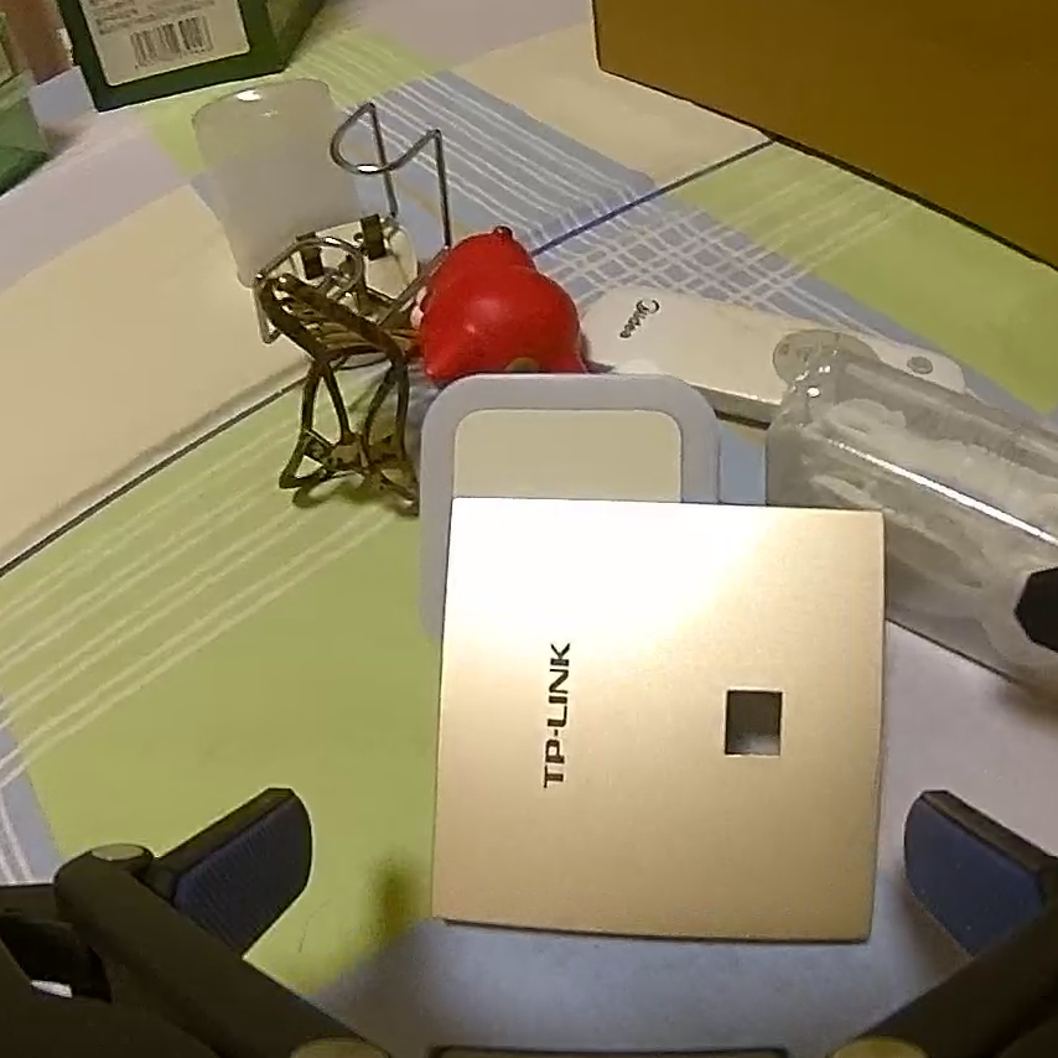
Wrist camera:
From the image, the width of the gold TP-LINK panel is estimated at 0.088 meters.
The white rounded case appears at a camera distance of 0.196 meters.
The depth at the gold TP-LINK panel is 0.180 meters.
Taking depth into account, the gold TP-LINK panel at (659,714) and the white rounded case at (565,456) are 0.058 meters apart.
